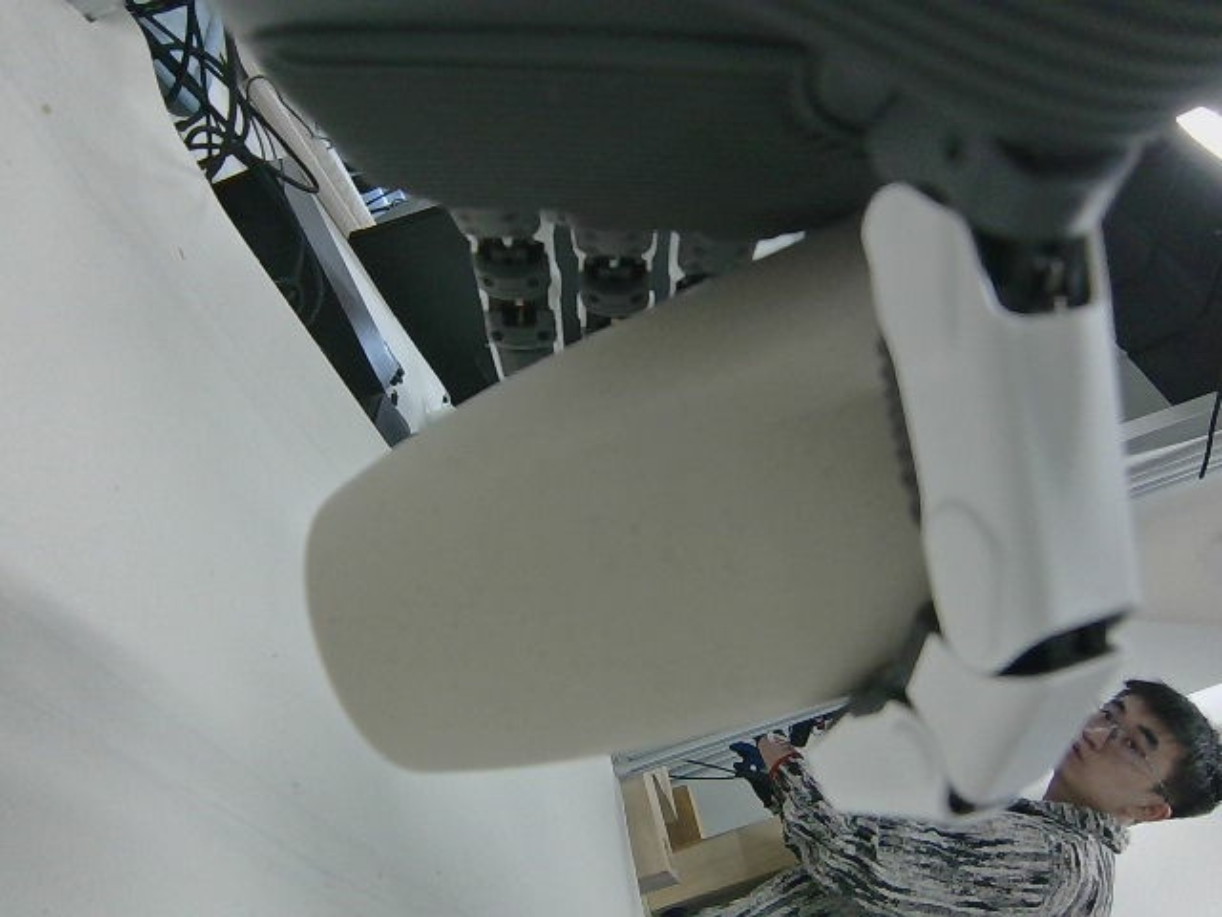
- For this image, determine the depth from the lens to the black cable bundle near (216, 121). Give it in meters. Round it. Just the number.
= 0.68
